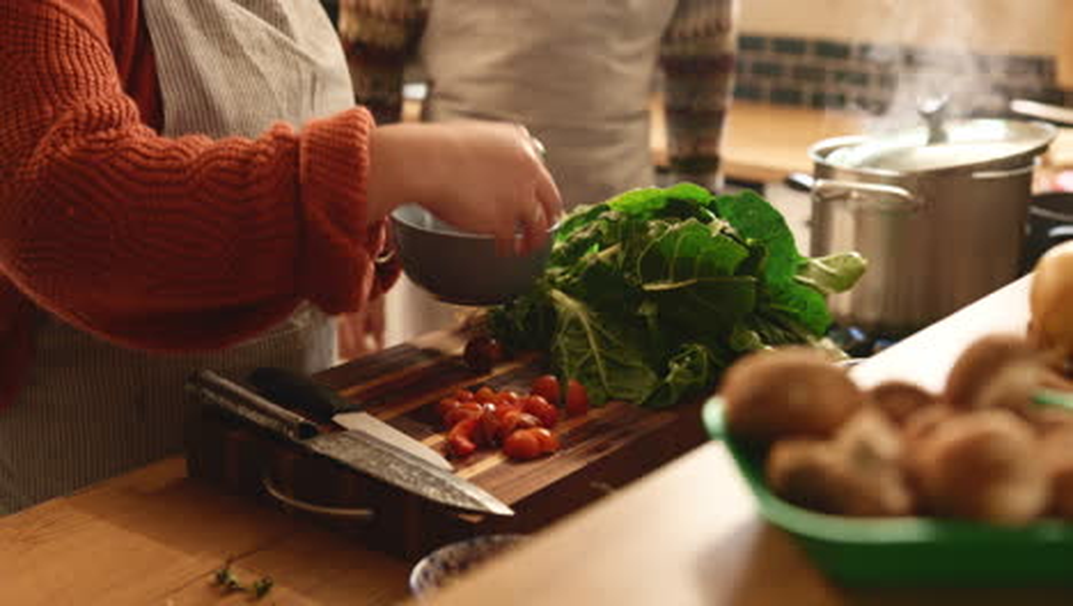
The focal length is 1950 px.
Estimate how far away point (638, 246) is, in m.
1.866
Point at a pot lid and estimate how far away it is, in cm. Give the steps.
Pixel: (948, 145)
Edges: (826, 159), (1055, 134)
Apparent size = sqrt((1055 - 826)^2 + (159 - 134)^2) = 230 px
Physical size ≈ 24.7 cm
Depth = focal length * physical size / apparent size = 1950 * 24.7 / 230 = 209.4 cm
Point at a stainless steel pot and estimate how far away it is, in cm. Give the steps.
Pixel: (925, 216)
Edges: (831, 299), (1055, 131)
Apparent size = sqrt((1055 - 831)^2 + (299 - 131)^2) = 280 px
Physical size ≈ 29.3 cm
Depth = focal length * physical size / apparent size = 1950 * 29.3 / 280 = 204.1 cm
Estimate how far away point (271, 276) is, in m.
1.568
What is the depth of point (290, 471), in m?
1.659
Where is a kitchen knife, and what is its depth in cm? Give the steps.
Pixel: (349, 448)
Edges: (186, 382), (512, 515)
Apparent size = sqrt((512 - 186)^2 + (515 - 382)^2) = 352 px
Physical size ≈ 29.1 cm
Depth = focal length * physical size / apparent size = 1950 * 29.1 / 352 = 161.2 cm
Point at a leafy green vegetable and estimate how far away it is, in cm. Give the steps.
Pixel: (672, 294)
Edges: (494, 322), (860, 258)
Apparent size = sqrt((860 - 494)^2 + (322 - 258)^2) = 372 px
Physical size ≈ 35.4 cm
Depth = focal length * physical size / apparent size = 1950 * 35.4 / 372 = 185.6 cm
